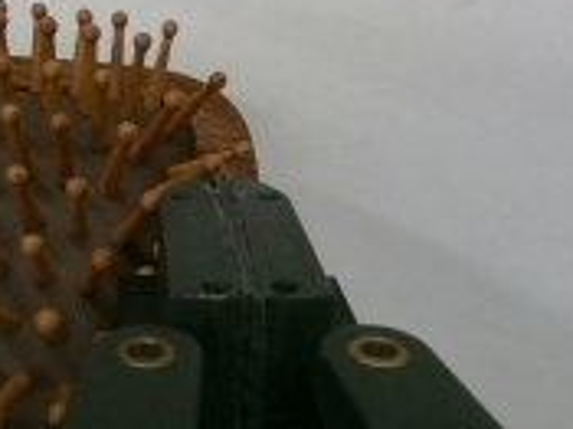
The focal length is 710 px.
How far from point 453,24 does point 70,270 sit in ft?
0.355

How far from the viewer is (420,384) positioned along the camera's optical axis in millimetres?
69

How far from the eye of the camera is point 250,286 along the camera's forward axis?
0.079 metres

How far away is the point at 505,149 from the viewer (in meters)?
0.151

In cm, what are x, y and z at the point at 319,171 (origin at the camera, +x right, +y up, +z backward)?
(0.6, 0.9, -14.5)

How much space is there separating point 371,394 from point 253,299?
0.017m

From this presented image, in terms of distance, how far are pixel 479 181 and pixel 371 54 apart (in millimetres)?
37

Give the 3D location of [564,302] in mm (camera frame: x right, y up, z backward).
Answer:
(48, -15, -136)

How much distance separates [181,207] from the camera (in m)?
0.094

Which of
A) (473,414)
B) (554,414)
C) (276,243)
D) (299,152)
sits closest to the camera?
(473,414)

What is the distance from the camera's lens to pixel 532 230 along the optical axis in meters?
0.143

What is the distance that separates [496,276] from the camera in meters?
0.137

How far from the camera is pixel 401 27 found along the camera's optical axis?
0.165m

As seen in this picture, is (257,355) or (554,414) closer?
(257,355)

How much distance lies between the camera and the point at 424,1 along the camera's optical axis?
0.553 feet

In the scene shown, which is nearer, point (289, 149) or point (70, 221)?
point (70, 221)

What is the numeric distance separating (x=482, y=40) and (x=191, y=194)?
93 mm

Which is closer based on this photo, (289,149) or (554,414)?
(554,414)

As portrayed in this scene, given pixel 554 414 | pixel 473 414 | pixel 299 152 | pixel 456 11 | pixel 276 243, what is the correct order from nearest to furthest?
pixel 473 414
pixel 276 243
pixel 554 414
pixel 299 152
pixel 456 11

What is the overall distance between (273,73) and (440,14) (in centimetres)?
4.1

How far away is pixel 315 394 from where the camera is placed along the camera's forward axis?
0.241 feet

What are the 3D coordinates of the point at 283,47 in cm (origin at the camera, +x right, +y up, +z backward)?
(-0.1, 3.7, -16.0)

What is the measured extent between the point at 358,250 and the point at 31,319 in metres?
0.065
